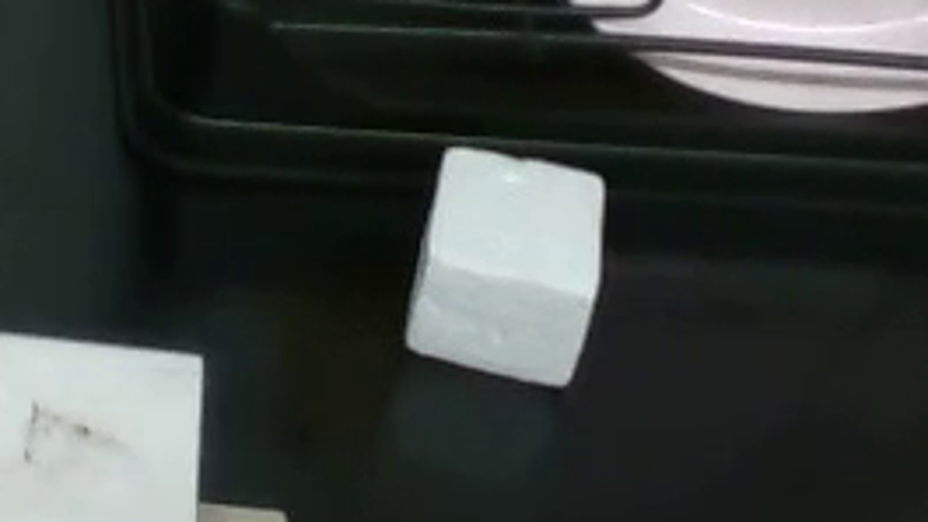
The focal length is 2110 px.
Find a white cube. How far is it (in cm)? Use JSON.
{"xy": [513, 250], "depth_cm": 41.7}
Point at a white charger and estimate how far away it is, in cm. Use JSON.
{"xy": [29, 502], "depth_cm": 34.1}
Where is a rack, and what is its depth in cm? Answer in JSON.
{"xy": [334, 5], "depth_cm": 48.6}
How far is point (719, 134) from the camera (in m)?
0.479
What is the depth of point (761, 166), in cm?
48.1
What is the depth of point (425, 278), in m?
0.415
